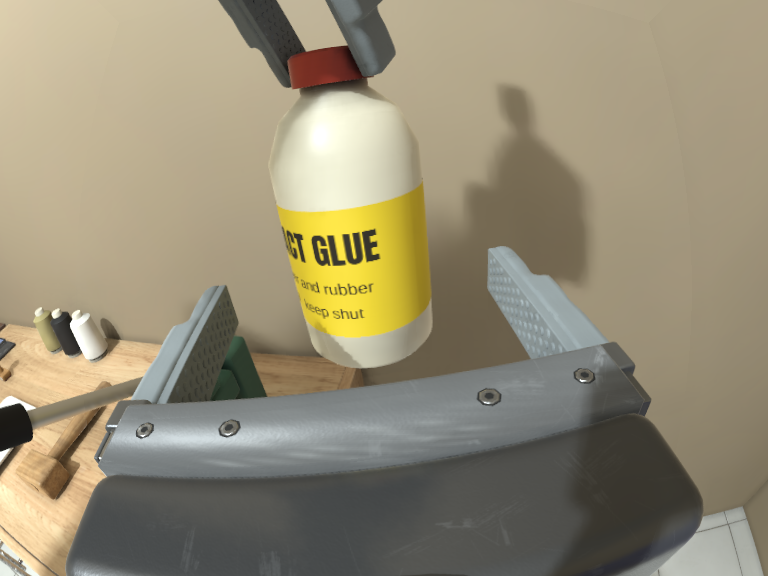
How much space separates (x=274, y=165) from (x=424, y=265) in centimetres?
9.3

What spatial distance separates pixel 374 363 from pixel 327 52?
16.0 centimetres

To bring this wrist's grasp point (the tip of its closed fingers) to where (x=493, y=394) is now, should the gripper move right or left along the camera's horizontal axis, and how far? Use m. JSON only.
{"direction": "right", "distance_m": 0.031}

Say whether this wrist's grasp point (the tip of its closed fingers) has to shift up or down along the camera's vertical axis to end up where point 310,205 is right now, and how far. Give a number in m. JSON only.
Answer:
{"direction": "up", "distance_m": 0.036}

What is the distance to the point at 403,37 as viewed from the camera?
0.366 meters

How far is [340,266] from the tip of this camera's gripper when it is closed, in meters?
0.024

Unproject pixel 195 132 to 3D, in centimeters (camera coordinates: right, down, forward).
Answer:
(-25.5, -21.0, 46.0)

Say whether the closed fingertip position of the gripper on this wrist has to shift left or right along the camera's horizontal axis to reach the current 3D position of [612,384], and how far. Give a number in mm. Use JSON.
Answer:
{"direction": "right", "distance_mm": 56}

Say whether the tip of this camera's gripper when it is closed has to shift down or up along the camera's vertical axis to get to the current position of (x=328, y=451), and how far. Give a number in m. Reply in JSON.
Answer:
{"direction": "down", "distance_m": 0.029}

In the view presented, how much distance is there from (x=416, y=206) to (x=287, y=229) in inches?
2.54

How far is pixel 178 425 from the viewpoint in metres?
0.070

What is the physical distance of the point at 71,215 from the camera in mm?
573

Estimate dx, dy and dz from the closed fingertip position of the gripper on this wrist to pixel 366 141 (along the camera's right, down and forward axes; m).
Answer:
(0.003, -0.062, -0.004)

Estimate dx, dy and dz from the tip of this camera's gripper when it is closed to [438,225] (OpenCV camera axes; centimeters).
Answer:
(7.8, -7.7, 31.5)

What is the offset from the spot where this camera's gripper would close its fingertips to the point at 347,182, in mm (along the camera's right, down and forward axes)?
(-5, -44, -1)

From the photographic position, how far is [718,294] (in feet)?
1.462

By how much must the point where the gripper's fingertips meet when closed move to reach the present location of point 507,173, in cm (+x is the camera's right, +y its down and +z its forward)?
(15.5, -13.3, 26.5)

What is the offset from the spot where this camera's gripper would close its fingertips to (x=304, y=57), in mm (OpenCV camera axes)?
(-25, -102, -12)

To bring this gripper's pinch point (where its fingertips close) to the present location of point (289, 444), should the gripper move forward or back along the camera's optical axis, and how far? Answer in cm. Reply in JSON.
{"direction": "back", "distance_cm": 9.9}

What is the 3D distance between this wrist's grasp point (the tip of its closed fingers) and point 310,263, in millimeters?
37
